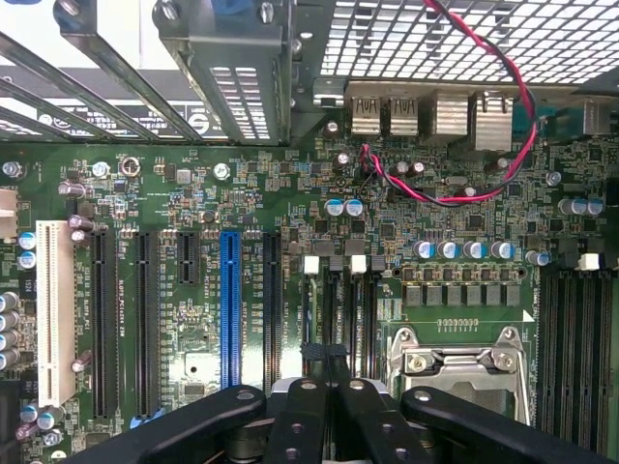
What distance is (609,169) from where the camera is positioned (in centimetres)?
20.1

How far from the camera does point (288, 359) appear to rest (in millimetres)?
194

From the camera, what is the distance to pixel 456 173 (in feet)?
0.643

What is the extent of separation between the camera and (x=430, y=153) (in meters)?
0.195

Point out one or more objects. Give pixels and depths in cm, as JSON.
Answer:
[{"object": "green motherboard", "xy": [194, 193], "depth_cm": 18.9}]

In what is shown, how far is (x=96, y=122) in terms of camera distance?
0.156 meters

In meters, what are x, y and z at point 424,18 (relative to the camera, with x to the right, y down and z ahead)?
(0.033, -0.063, 0.109)

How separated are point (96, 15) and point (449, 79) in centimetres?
12.9

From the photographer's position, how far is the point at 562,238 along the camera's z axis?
0.200 metres

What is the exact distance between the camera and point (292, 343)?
194 mm

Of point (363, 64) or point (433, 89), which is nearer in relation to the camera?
point (363, 64)

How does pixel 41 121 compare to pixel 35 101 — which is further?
pixel 41 121

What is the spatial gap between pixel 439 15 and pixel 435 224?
0.360ft

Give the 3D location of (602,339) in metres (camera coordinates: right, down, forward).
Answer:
(0.156, 0.055, 0.200)

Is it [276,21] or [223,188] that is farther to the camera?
[223,188]

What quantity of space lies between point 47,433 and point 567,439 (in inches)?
10.56

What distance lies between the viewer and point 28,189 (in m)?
0.184

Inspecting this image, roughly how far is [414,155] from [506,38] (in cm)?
7.8
